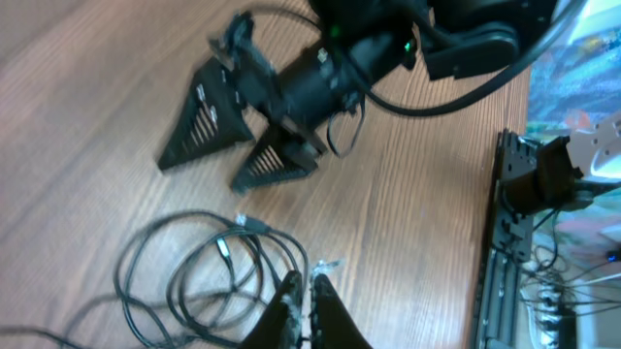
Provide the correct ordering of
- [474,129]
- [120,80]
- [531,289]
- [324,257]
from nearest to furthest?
[324,257], [120,80], [531,289], [474,129]

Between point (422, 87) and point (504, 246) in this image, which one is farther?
point (422, 87)

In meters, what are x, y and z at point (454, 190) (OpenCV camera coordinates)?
(0.244, 0.026, 0.536)

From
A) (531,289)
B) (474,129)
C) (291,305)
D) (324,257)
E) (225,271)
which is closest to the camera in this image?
(291,305)

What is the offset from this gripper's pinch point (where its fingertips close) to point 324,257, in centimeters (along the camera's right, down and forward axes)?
(1.9, 7.9, 33.8)

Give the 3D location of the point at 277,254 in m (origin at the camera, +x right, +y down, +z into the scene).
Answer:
(-0.046, 0.105, 0.418)

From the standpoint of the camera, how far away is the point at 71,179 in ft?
1.281

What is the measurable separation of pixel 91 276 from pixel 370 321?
1.121ft

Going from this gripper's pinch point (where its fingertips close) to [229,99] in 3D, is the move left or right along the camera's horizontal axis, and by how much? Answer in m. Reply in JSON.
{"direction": "left", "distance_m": 0.053}

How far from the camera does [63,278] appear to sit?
0.348 meters

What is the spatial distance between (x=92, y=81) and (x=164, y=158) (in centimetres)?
32.3

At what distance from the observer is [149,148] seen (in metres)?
0.431

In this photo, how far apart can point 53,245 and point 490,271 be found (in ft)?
1.899

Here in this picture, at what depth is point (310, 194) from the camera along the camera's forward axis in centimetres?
46.5

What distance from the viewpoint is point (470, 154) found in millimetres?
578

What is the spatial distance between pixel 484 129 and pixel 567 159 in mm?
232

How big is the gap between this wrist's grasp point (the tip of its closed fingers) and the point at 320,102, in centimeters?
16.9

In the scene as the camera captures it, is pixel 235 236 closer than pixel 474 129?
Yes

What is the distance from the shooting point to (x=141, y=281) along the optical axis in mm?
366

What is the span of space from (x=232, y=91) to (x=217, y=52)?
0.088 metres

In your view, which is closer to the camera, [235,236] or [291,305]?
[291,305]

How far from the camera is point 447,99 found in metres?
0.618

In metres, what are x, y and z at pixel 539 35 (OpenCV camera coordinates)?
(0.144, -0.088, 0.197)

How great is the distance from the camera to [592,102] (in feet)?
2.981

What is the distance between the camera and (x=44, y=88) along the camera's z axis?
42.8cm

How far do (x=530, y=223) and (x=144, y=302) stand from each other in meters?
0.570

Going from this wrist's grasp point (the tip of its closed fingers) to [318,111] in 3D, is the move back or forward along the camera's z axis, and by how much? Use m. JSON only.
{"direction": "forward", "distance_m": 0.147}
